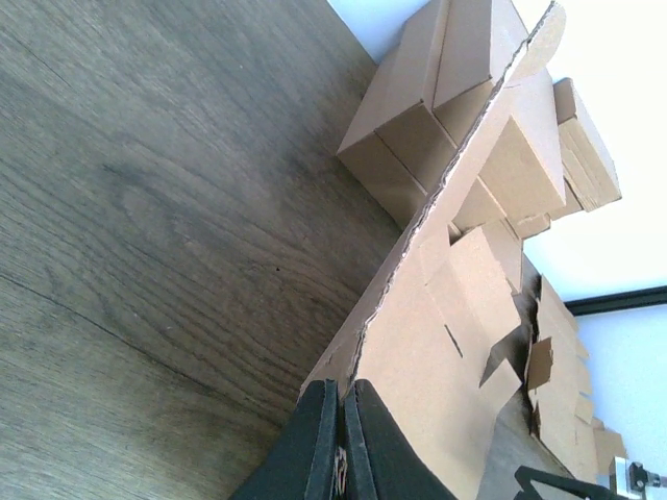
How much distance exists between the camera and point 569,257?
87.9cm

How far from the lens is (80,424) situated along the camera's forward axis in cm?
23.8

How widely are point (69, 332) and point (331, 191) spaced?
290 mm

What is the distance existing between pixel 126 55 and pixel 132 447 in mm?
290

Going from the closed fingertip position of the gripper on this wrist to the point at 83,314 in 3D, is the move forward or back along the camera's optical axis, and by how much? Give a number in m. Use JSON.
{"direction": "forward", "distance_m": 0.159}

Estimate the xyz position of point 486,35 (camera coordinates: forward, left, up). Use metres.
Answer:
(0.409, -0.150, 0.221)

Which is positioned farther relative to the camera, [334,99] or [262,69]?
[334,99]

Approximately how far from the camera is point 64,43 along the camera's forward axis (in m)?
0.289

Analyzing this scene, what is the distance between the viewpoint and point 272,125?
0.418 m

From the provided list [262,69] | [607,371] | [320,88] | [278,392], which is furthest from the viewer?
[607,371]

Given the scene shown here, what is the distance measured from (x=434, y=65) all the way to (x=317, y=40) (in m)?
0.166

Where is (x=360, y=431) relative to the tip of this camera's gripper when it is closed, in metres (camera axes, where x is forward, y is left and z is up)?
(-0.026, -0.003, 0.005)

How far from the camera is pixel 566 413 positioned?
2.491 ft

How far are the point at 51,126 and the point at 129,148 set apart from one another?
0.050 metres

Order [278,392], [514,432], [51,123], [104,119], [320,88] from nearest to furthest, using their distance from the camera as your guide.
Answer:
[51,123], [104,119], [278,392], [320,88], [514,432]

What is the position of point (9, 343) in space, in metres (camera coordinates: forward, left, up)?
(0.225, 0.182, -0.050)

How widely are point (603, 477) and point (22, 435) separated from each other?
909 mm

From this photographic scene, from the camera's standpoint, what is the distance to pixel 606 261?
2.825 feet

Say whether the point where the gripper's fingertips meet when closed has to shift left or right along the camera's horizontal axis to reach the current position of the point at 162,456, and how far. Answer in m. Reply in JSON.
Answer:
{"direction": "left", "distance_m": 0.115}

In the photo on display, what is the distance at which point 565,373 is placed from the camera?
79.2 cm

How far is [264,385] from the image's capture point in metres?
0.332

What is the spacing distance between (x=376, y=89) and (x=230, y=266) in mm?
326

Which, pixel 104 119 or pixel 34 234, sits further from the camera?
pixel 104 119

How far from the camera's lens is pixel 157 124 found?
325 mm

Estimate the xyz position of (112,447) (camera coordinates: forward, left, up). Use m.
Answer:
(0.246, 0.138, -0.118)

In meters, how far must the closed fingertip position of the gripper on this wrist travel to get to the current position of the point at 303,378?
0.280

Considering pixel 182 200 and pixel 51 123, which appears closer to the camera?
pixel 51 123
